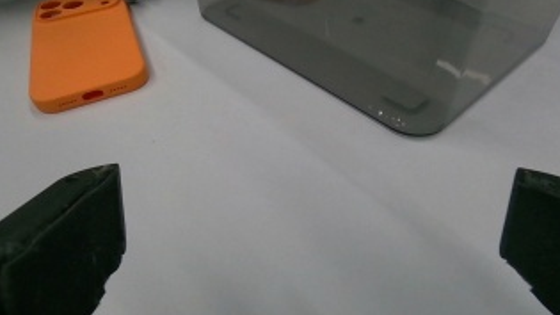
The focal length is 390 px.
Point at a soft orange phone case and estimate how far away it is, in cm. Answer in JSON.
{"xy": [86, 54], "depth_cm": 27.5}
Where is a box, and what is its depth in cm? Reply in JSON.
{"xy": [402, 16], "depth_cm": 17.8}
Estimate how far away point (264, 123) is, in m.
0.229
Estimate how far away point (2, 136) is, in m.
0.237
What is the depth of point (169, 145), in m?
0.221
